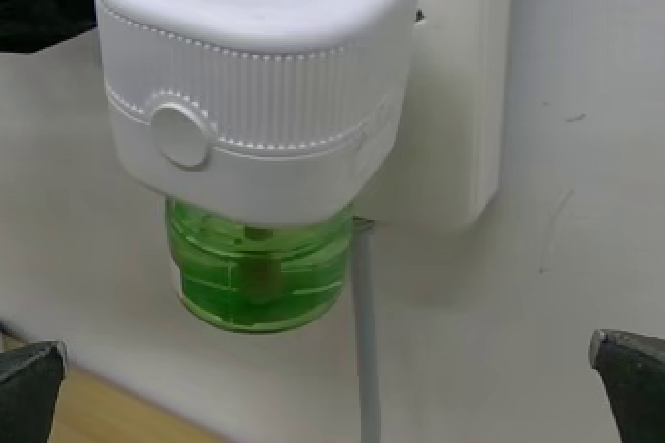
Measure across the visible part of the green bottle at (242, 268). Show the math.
Actual size: about 4.1 cm
Endpoints: (175, 266), (345, 272)
Size in pixels = sqrt((345 - 175)^2 + (272 - 266)^2) = 170 px
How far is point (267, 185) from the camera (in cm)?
13.2
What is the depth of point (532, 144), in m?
0.194
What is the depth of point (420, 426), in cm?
27.6
